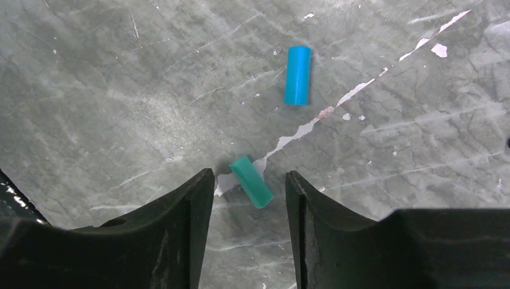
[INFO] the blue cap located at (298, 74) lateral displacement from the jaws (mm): 26 right
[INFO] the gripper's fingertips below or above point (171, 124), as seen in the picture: below
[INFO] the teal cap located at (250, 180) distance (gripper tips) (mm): 5
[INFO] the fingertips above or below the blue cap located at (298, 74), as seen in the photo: below
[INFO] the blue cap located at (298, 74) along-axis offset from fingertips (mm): 34
